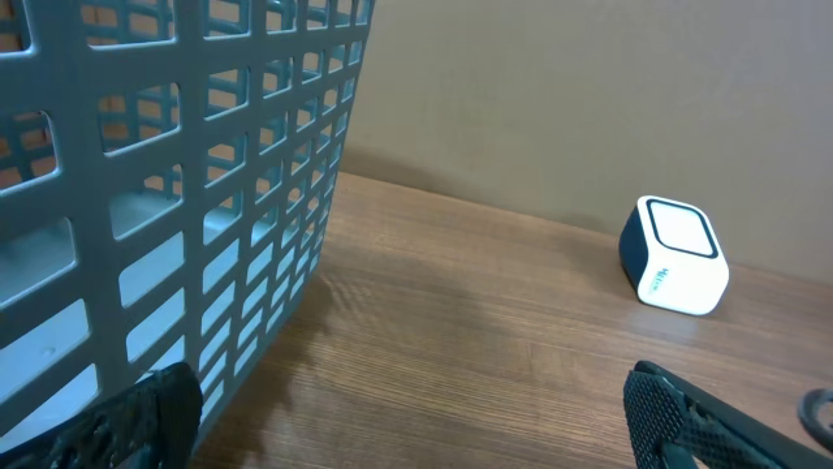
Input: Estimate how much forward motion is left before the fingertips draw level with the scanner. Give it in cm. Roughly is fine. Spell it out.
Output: thirty-three centimetres
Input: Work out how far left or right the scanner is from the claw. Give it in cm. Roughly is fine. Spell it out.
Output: twenty-seven centimetres right
